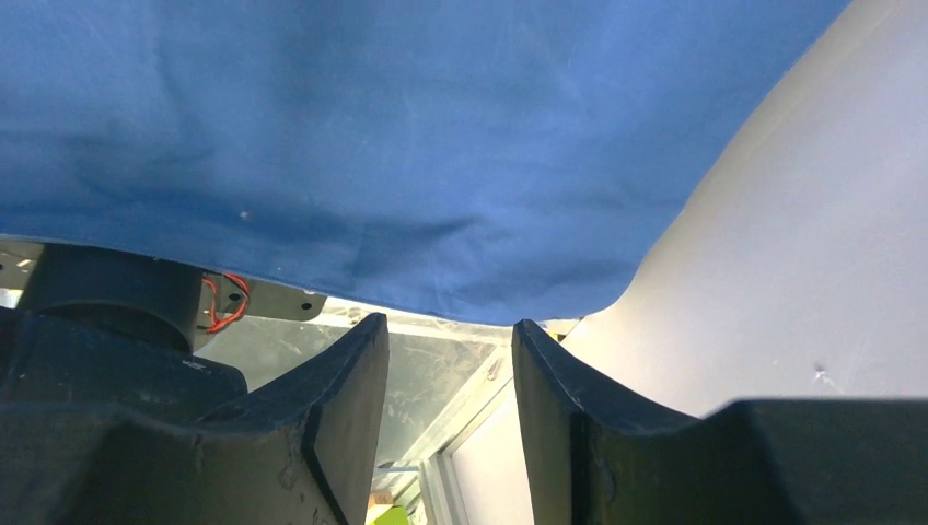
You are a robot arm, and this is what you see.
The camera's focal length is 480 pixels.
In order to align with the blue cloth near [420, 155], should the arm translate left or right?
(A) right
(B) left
B
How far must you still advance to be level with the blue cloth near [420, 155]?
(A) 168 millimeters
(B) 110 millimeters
B
